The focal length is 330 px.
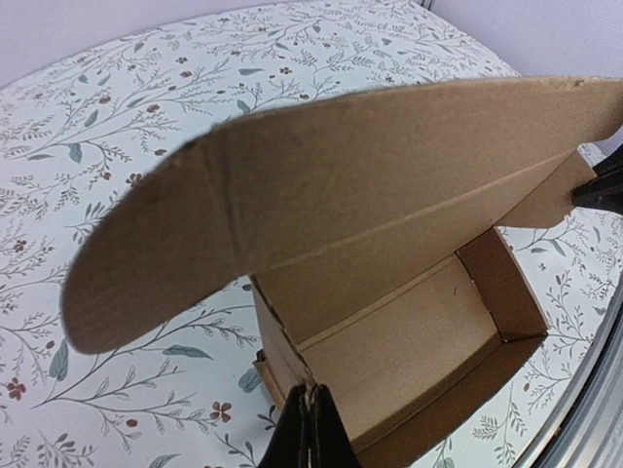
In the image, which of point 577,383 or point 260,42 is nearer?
point 577,383

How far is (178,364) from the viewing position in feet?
0.656

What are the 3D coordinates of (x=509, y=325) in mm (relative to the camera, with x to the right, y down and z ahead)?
(157, 75, 219)

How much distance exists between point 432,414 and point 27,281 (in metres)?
0.326

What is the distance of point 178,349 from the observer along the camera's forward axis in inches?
8.09

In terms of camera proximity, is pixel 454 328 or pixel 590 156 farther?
pixel 590 156

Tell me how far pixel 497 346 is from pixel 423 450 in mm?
113

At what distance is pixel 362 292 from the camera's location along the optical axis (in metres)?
0.176

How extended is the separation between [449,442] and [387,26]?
2.066ft

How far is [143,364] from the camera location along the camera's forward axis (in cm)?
19.5

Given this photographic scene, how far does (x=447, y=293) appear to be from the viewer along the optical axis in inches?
9.36

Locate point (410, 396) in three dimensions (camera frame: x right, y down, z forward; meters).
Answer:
(0.070, 0.115, 0.202)

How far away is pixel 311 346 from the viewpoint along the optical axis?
20.7cm

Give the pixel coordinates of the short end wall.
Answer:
(277, 336)

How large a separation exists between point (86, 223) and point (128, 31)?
373 millimetres

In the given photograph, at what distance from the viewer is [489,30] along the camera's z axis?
0.599 m

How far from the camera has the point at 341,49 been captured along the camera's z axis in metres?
0.447

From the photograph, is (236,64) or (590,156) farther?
(590,156)
